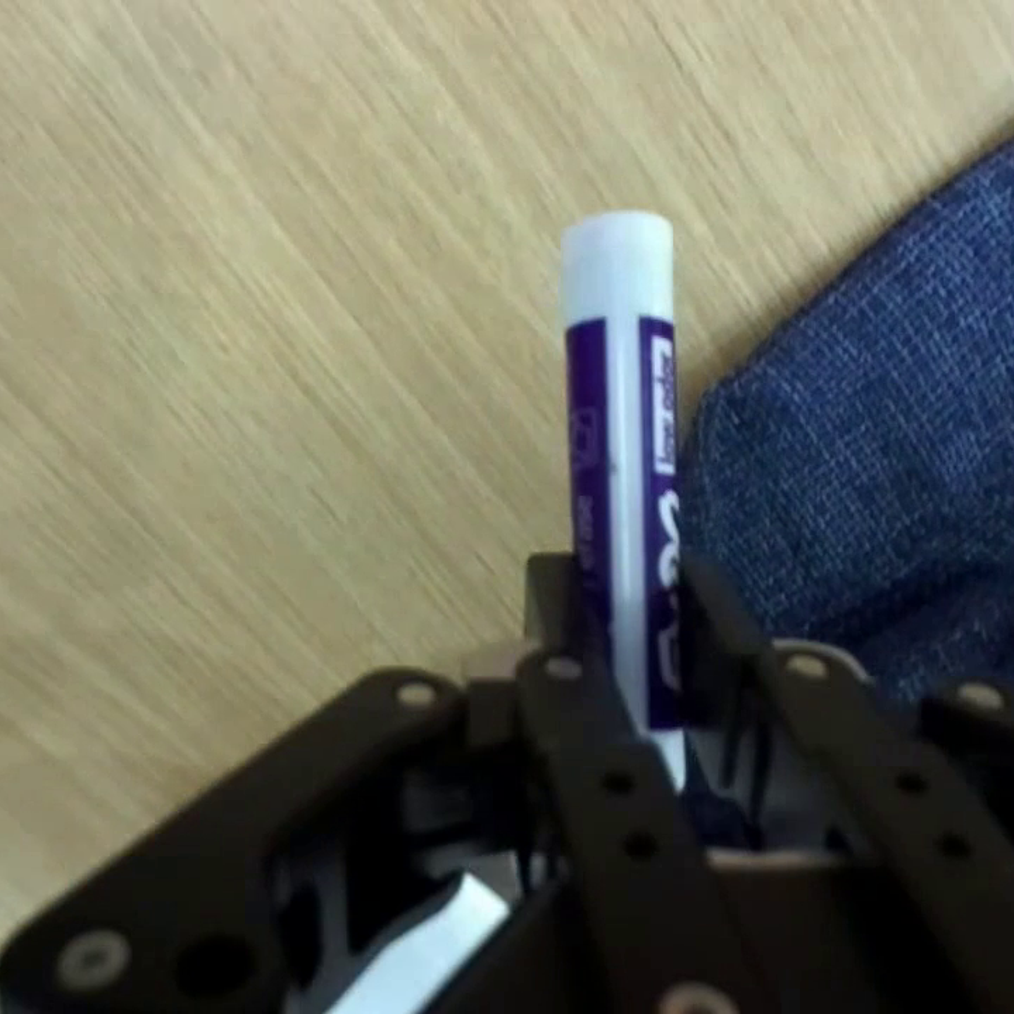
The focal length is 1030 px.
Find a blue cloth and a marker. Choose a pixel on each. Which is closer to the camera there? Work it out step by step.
Blue cloth: pixel (1003, 354), depth: about 27.7 cm
Marker: pixel (627, 424), depth: about 15.8 cm
Depths: 15.8 < 27.7
Closer to the camera: marker
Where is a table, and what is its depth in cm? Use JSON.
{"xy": [16, 354], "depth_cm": 26.8}
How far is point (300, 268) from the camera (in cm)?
26.5
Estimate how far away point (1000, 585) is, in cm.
27.8
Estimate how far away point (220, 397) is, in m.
0.27
